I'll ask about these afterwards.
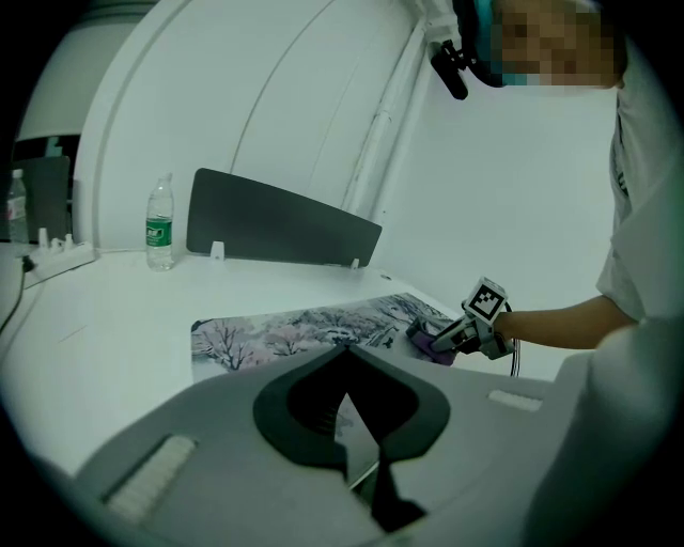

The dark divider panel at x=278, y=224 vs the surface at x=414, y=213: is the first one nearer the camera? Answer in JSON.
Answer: {"answer": true}
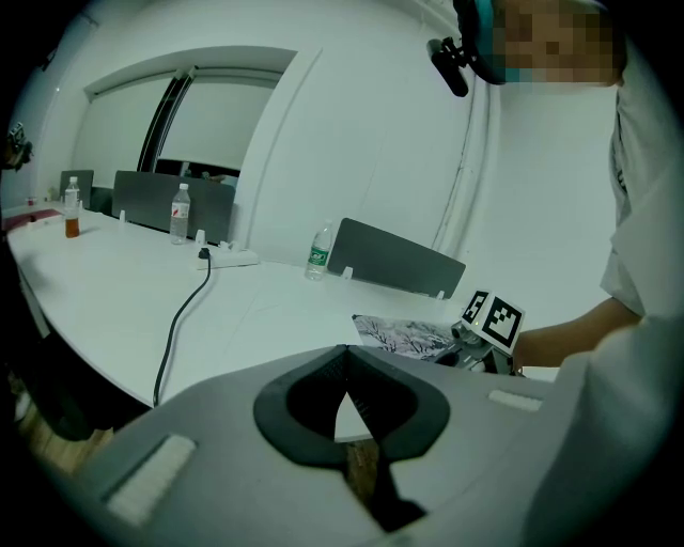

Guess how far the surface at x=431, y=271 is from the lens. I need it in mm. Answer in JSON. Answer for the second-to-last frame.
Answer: {"answer_mm": 859}
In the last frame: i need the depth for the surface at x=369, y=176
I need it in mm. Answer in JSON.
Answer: {"answer_mm": 697}
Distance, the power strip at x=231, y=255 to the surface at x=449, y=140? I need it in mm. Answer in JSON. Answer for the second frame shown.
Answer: {"answer_mm": 1255}
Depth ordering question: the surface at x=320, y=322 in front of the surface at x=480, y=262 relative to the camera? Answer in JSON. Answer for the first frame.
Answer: {"answer": true}
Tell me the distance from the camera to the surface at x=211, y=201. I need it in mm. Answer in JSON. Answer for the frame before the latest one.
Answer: {"answer_mm": 344}
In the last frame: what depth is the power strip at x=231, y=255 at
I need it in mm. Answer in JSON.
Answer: {"answer_mm": 469}
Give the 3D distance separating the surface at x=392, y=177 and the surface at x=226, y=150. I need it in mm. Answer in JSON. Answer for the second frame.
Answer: {"answer_mm": 909}
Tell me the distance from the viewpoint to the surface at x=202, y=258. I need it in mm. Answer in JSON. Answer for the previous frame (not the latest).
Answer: {"answer_mm": 390}
